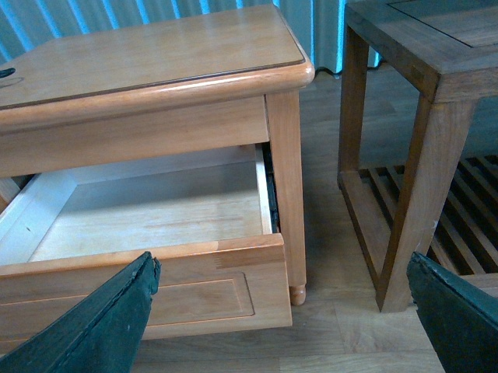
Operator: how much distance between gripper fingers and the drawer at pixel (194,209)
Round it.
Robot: 38 cm
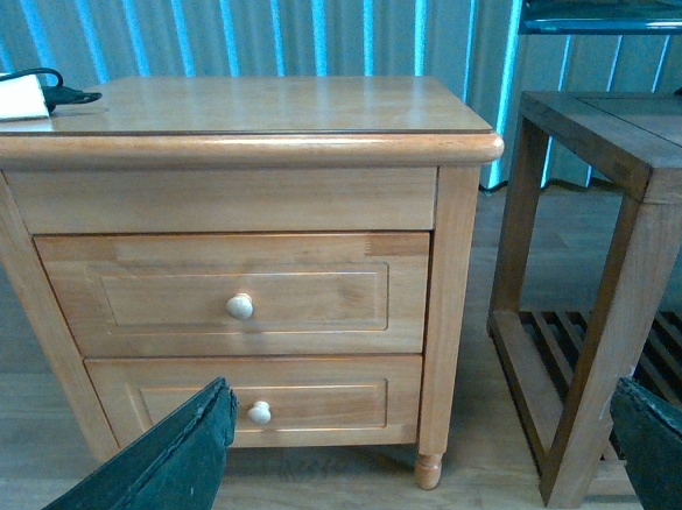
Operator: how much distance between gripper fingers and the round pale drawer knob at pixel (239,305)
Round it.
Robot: 38 cm
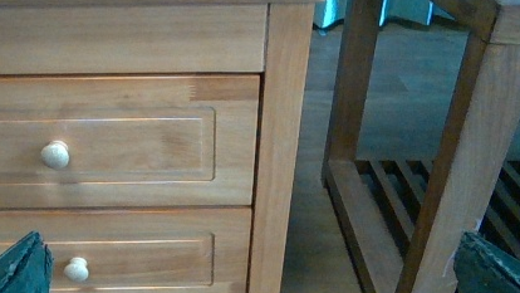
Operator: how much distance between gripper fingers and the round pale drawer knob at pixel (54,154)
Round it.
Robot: 38 cm
